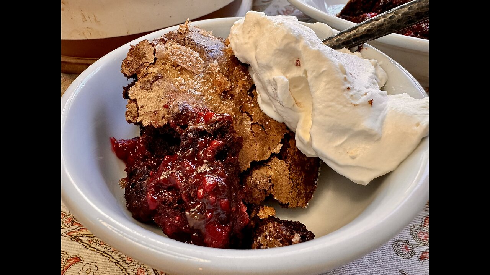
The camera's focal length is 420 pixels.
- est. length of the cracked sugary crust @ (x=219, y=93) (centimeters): 9.5
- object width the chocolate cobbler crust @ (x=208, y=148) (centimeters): 6.4
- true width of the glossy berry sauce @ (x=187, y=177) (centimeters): 5.6
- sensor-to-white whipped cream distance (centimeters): 15.3
